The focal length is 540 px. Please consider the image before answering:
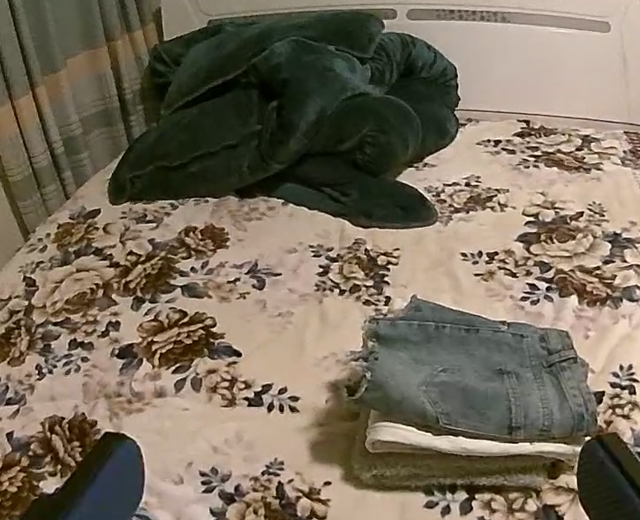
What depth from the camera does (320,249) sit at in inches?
45.87

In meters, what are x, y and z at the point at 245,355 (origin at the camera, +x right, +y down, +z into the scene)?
(-0.131, 0.166, 0.935)

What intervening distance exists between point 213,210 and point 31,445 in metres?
0.722

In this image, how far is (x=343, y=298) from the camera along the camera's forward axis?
1029mm

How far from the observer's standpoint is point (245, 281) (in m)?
1.100

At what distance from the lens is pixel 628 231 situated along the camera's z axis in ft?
3.691

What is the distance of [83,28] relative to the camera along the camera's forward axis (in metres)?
1.614

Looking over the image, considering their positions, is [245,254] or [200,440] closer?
[200,440]

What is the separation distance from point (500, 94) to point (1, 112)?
160.7 cm

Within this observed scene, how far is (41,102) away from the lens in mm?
1462

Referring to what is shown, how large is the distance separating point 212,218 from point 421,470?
2.728 ft

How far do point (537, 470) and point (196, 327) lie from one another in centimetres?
65.2

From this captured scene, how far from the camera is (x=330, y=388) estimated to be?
0.859 metres

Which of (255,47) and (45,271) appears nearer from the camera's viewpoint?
(45,271)

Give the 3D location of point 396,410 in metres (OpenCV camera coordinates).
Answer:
(0.093, 0.184, 0.642)

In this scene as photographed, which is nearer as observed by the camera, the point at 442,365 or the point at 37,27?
the point at 442,365

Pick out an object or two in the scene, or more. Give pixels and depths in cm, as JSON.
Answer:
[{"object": "dark green blanket", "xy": [289, 118], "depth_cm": 124.0}, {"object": "floral bed", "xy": [193, 297], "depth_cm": 107.5}]

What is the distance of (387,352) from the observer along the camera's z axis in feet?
2.315
